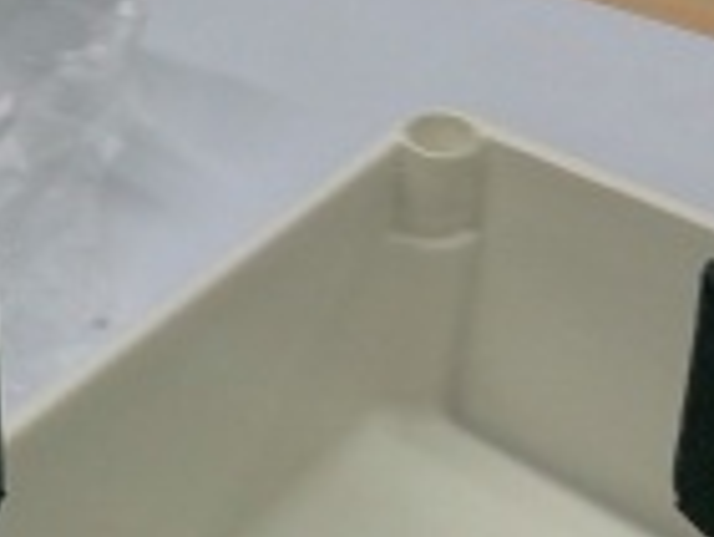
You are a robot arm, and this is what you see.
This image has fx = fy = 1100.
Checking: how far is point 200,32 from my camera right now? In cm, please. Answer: ~44.0 cm
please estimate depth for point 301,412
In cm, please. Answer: ~25.5 cm
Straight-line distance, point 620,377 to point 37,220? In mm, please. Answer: ~189 mm
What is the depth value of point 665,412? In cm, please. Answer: ~24.9 cm
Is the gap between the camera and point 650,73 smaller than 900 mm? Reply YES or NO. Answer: YES
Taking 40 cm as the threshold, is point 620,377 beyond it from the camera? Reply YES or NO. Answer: NO
